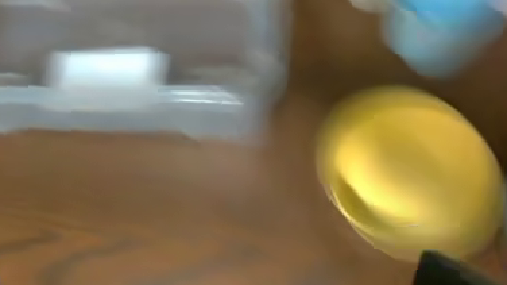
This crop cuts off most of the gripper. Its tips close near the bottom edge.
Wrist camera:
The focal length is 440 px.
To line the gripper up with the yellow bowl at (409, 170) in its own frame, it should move 17.4 centimeters to the right and 11.5 centimeters down.
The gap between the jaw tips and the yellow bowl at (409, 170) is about 31.9 centimeters.
